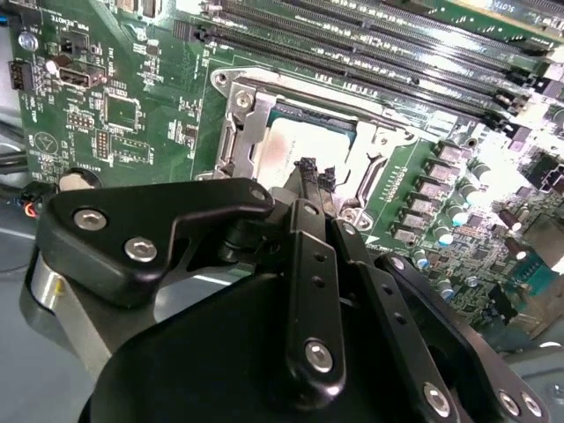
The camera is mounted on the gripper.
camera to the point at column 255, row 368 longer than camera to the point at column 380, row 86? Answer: No.
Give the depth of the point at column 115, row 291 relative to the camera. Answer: 68 mm.
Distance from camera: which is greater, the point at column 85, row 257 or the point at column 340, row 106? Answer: The point at column 340, row 106.
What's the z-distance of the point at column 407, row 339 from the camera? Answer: 76 mm.
